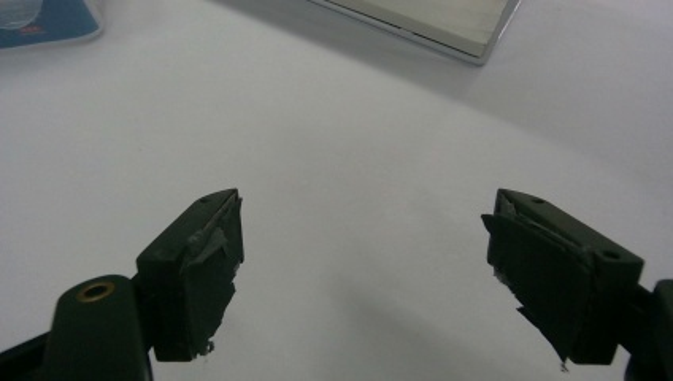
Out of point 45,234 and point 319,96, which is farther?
point 319,96

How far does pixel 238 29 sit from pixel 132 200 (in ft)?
0.485

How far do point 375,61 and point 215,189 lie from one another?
0.137 metres

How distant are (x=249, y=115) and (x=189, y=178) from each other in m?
0.052

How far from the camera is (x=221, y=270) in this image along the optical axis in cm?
8.2

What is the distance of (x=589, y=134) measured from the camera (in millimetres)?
203

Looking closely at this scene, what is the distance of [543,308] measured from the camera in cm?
7.6

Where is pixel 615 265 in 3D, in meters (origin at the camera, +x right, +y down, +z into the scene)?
(0.051, 0.014, 0.063)

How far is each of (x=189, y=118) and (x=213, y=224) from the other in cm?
13.7

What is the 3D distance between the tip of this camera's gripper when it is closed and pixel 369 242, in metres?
0.049

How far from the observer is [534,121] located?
0.207 m

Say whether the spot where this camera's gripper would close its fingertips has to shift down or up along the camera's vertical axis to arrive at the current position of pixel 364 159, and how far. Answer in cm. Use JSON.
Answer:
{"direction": "up", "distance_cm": 2.5}

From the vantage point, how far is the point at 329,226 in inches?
6.38

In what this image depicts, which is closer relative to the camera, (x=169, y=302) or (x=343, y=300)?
(x=169, y=302)

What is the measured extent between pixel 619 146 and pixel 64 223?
0.973 feet

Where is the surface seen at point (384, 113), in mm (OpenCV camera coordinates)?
(30, -46, 205)

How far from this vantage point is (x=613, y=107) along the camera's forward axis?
218 millimetres

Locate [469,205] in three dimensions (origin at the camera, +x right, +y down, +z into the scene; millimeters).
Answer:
(67, 7, 172)

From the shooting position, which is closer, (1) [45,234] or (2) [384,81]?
(1) [45,234]

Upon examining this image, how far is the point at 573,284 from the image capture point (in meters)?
0.068

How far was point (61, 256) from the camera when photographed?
0.487 ft

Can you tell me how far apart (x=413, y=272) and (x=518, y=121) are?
0.122m

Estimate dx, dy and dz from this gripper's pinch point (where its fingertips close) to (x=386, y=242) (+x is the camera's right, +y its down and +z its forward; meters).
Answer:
(0.015, 0.015, 0.046)

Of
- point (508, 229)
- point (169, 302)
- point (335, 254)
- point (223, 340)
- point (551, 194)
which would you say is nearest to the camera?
point (169, 302)

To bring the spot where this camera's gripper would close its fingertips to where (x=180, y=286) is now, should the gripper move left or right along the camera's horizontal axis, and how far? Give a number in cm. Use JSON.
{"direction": "left", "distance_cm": 3.8}

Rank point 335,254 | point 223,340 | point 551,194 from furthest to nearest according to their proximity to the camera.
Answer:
point 551,194 > point 335,254 > point 223,340

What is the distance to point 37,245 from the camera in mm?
151
